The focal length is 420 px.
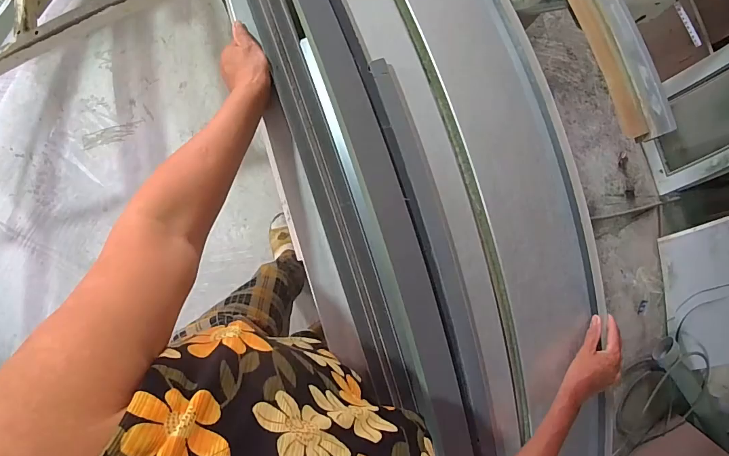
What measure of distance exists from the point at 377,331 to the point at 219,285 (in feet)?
2.923

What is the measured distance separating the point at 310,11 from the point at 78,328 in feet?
1.465

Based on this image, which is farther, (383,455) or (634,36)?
(634,36)

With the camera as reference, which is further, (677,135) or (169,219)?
(677,135)

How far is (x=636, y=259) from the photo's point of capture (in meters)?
1.356

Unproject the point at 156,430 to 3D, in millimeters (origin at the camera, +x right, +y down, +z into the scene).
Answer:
(-97, 105, 173)

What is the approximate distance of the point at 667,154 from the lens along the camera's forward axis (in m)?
1.353

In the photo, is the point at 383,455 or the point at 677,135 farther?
the point at 677,135

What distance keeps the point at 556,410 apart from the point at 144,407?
1.539 feet

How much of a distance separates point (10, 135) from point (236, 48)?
4.307 feet

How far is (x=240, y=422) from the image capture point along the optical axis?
0.219 metres

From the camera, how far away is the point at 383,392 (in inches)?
19.39

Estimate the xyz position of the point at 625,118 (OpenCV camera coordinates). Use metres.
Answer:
(0.394, -0.142, 0.519)

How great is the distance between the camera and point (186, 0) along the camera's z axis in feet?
3.980

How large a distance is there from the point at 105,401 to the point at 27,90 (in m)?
1.580

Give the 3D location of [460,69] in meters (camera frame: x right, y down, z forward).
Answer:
(0.133, -0.203, 0.518)

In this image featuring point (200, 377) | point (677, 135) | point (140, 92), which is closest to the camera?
point (200, 377)

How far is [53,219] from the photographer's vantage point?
1.149 meters

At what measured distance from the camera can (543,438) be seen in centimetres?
44.4

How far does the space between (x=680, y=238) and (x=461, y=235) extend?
1388 millimetres

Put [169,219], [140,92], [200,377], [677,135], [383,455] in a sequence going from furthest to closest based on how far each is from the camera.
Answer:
[677,135]
[140,92]
[169,219]
[383,455]
[200,377]

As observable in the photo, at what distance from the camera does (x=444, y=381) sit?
0.469m

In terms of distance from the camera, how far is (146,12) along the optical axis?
1191 mm
